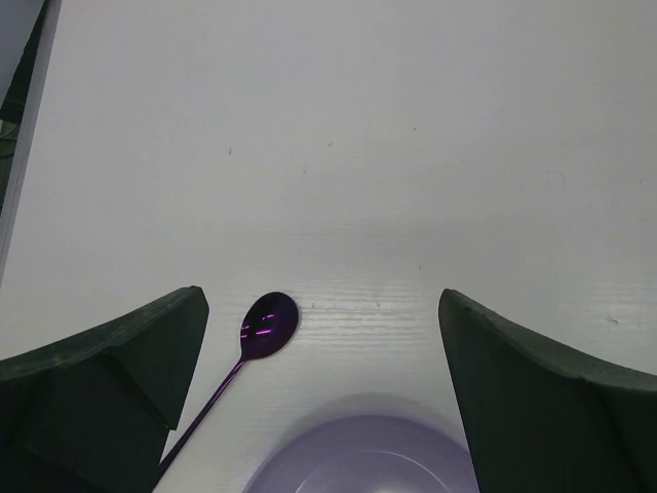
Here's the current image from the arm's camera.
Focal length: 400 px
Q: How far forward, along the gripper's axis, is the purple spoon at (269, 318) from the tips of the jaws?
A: 7.0 centimetres
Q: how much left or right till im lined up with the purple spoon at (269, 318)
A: 3.9 centimetres left
